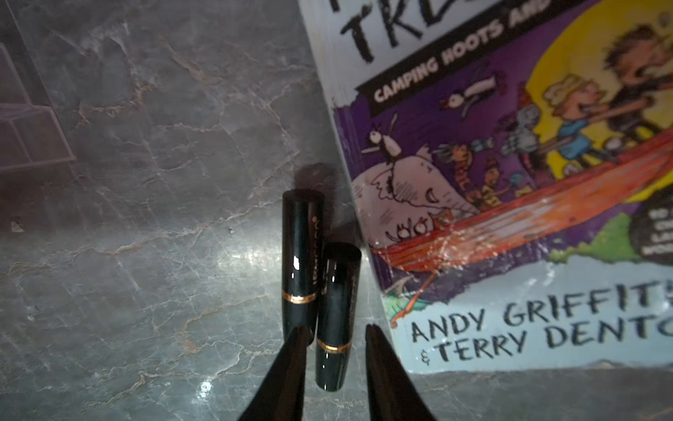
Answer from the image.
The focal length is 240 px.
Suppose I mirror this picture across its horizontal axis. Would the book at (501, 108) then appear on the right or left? Right
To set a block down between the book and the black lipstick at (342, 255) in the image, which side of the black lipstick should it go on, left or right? Right
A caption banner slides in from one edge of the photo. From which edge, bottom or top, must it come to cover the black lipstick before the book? Bottom
